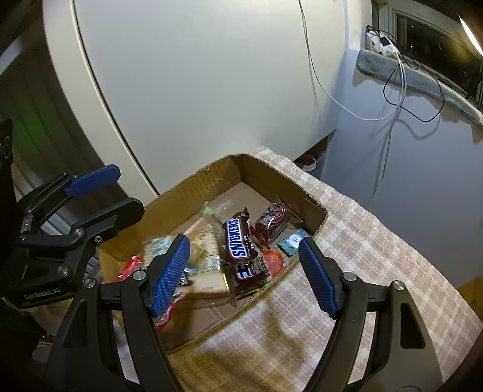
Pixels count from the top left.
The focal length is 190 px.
- Jaw opening for the dark red-trimmed packet seen at 240,249?
A: 1.7 cm B: 4.7 cm C: 1.0 cm D: 2.8 cm
- D
- Estimate the real-world distance between the dark red-trimmed packet seen at 240,249 and the shallow cardboard box seen at 244,180.
A: 8.9 cm B: 14.7 cm
- B
